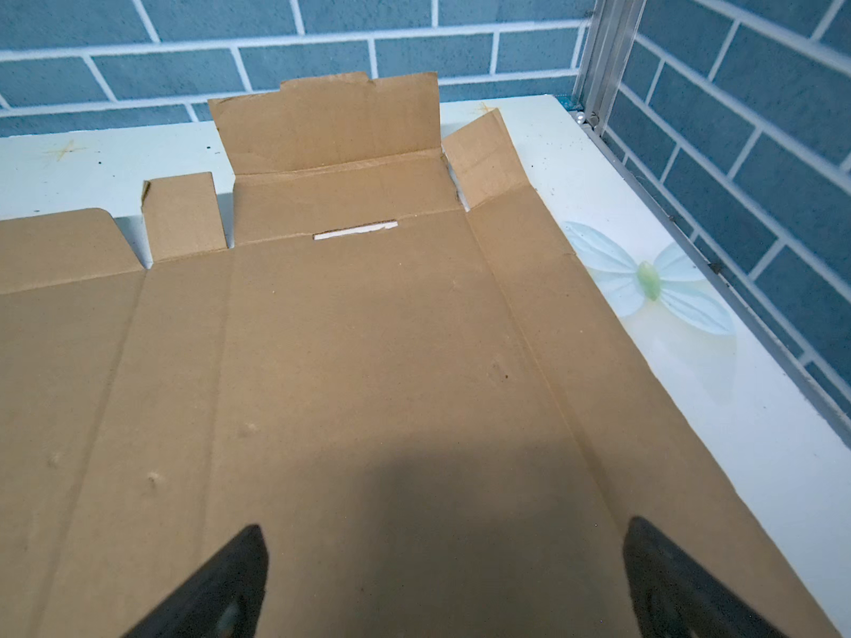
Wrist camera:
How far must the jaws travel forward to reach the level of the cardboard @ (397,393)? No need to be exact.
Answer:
approx. 84 mm
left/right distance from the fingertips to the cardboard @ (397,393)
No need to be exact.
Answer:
left 19 mm
